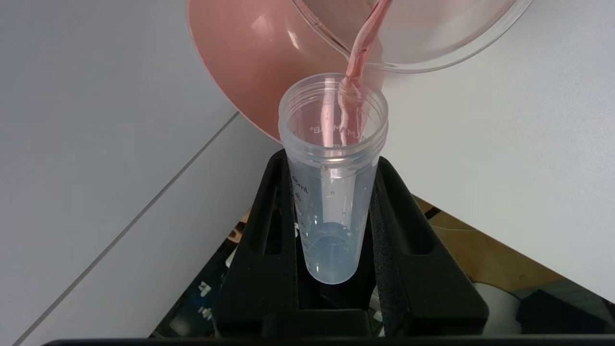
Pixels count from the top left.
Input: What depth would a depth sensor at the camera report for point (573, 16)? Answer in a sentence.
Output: From the look of it, point (573, 16) is 6.1 in from the camera.
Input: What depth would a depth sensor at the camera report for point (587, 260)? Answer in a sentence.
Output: From the look of it, point (587, 260) is 11.1 in from the camera.
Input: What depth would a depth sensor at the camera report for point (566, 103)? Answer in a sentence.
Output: From the look of it, point (566, 103) is 7.5 in from the camera.
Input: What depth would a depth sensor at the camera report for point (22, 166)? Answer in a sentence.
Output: From the look of it, point (22, 166) is 9.2 in from the camera.
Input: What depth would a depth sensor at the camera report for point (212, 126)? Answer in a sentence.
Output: From the look of it, point (212, 126) is 16.1 in from the camera.
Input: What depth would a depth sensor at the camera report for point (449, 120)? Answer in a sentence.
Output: From the look of it, point (449, 120) is 10.1 in from the camera.
